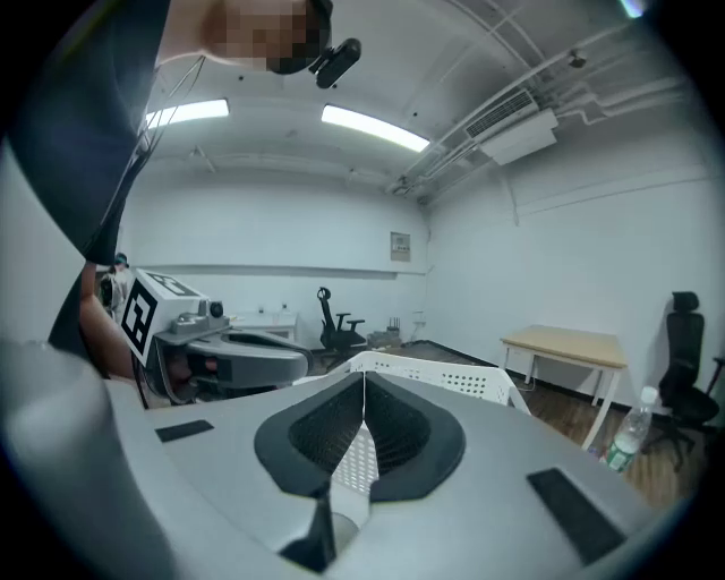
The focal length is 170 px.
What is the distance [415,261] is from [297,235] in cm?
216.7

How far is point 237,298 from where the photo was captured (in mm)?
2243

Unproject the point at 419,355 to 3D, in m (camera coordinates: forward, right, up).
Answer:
(2.717, 0.934, -1.108)

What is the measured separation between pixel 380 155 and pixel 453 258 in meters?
2.112

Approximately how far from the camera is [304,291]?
259.7 cm

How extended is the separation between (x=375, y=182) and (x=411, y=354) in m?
3.108

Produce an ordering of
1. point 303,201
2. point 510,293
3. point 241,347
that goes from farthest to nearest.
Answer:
1. point 303,201
2. point 510,293
3. point 241,347

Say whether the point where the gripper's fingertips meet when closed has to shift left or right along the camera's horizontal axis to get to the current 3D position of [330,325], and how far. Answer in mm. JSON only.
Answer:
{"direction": "left", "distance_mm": 432}

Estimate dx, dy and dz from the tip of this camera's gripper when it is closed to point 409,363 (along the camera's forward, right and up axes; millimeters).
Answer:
(300, 121, -133)

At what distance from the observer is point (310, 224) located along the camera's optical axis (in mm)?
2548

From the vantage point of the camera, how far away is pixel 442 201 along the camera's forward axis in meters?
2.912

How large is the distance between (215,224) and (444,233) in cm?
383.5

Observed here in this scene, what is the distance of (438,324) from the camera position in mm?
3059

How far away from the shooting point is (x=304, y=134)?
1.820m

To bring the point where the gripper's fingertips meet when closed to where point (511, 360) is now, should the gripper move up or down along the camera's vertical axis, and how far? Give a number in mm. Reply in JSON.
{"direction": "down", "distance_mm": 883}

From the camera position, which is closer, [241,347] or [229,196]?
[241,347]

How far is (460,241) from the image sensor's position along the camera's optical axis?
262.1 cm

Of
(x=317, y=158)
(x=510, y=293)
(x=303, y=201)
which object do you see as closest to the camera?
(x=510, y=293)

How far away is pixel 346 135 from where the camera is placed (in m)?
1.915

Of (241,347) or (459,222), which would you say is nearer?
(241,347)

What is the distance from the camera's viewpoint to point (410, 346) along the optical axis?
3.112 m

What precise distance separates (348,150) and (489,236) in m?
2.487

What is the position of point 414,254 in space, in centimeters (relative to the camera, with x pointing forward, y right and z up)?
(321.6, 96.3, 68.0)

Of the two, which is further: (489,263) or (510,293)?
(489,263)

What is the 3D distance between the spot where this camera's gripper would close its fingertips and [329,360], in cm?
260.7

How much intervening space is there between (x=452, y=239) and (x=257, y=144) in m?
3.465

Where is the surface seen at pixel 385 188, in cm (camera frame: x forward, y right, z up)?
(289.5, 39.6, 186.4)
